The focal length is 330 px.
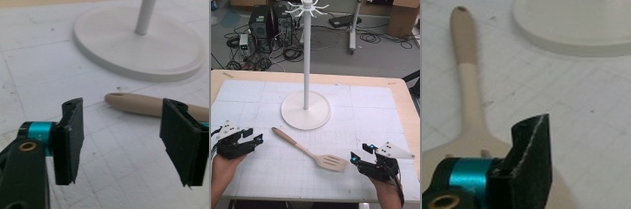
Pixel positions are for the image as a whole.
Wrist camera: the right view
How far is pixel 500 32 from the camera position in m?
0.352

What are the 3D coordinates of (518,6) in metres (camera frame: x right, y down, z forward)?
(-0.006, -0.103, 0.365)

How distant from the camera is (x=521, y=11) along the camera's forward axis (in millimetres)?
356

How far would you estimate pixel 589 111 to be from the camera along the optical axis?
0.234 meters

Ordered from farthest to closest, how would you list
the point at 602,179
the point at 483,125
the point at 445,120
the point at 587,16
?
1. the point at 587,16
2. the point at 445,120
3. the point at 483,125
4. the point at 602,179

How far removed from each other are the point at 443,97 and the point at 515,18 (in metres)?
0.113

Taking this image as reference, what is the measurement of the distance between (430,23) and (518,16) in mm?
112

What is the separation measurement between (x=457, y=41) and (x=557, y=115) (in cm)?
14.2

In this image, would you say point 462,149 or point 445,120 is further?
point 445,120

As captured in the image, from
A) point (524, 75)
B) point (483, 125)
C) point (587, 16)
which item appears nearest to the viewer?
point (483, 125)

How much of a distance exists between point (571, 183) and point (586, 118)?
0.180ft

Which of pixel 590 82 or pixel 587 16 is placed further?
pixel 587 16

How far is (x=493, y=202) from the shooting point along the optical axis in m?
0.071

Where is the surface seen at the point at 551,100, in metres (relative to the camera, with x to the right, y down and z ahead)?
(0.020, -0.003, 0.253)

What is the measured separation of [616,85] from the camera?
0.812ft

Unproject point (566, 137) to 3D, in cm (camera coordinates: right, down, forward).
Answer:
(2.7, 2.2, 22.1)

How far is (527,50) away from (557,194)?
17.1 cm

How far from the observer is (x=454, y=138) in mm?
243

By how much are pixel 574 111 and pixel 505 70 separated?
3.36 inches

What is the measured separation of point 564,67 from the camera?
0.282m

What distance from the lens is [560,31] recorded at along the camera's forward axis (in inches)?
12.17

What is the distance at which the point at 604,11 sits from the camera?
1.046 feet

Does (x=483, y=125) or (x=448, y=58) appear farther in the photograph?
(x=448, y=58)
